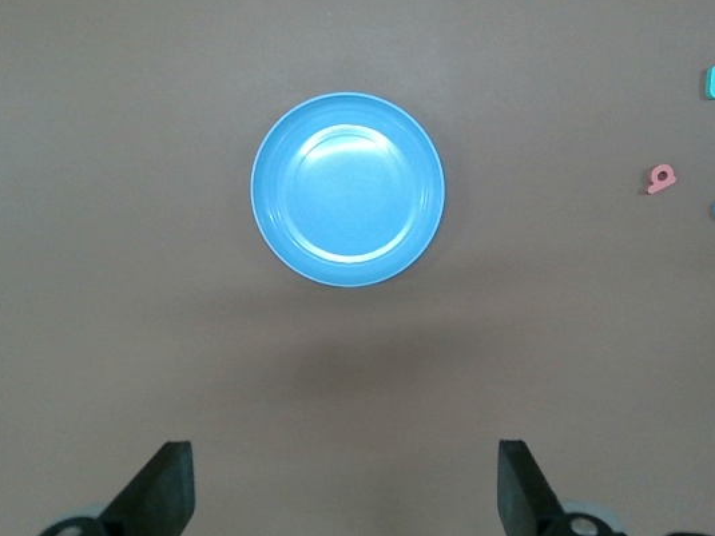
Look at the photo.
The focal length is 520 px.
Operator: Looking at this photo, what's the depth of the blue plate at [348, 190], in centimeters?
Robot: About 54.1 centimeters
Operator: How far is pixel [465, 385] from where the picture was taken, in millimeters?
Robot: About 589 millimeters
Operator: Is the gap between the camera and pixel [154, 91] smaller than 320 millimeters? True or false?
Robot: False
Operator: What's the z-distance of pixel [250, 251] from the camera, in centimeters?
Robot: About 56.3 centimeters
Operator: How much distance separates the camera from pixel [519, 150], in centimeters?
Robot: About 54.0 centimeters
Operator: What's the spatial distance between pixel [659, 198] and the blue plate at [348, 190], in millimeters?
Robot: About 340 millimeters
